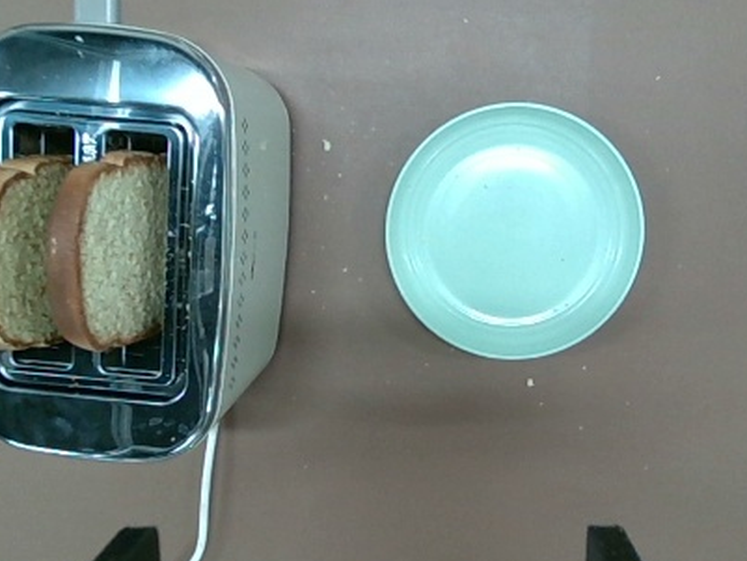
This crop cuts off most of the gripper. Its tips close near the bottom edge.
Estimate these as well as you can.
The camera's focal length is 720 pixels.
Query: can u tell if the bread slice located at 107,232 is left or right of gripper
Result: The bread slice located at 107,232? left.
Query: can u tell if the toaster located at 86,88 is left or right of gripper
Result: The toaster located at 86,88? left.
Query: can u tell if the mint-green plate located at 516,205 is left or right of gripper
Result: The mint-green plate located at 516,205? right.
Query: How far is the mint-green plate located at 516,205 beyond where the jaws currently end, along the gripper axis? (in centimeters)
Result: I'd say 41.5 centimeters.
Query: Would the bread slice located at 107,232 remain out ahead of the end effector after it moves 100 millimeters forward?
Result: yes
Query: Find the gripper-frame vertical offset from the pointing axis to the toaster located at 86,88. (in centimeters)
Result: It's 14.0 centimeters up in the gripper's frame.
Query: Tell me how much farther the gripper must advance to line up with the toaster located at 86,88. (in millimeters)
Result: Something like 238 millimeters.
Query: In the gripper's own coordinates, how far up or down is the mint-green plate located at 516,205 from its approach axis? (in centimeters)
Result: Move 7.6 centimeters up.
